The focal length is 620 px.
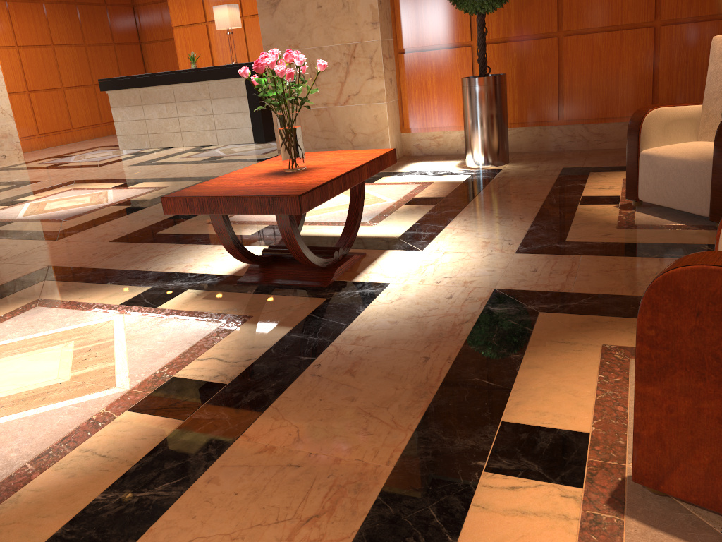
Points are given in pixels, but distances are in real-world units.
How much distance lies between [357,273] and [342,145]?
11.7 ft

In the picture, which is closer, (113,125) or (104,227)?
(104,227)

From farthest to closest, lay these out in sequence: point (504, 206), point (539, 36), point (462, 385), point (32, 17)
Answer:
point (32, 17), point (539, 36), point (504, 206), point (462, 385)

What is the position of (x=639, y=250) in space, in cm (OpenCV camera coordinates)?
(138, 2, 309)

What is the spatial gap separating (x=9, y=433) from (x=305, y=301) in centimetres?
128

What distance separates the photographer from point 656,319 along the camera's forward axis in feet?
4.28

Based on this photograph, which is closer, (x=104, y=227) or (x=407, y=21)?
(x=104, y=227)

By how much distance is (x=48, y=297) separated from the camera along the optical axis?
3326 millimetres

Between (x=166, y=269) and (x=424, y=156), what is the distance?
3606 mm

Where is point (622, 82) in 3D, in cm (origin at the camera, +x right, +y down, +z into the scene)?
(235, -147, 561)

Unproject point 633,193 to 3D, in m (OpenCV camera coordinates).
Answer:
(1.66, -0.32, 3.80)

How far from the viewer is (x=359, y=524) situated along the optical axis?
147cm

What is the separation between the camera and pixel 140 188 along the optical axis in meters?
6.43

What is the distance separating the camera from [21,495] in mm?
1707

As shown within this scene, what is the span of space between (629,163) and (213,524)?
3.24m

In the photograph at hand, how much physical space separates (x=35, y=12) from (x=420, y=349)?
482 inches

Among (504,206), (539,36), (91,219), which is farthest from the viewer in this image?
(539,36)

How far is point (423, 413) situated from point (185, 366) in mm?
977

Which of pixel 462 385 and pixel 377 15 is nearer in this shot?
pixel 462 385

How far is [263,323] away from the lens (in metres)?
2.69

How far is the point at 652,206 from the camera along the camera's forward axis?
12.5 feet

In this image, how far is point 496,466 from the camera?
63.9 inches

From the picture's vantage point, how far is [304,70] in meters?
3.14
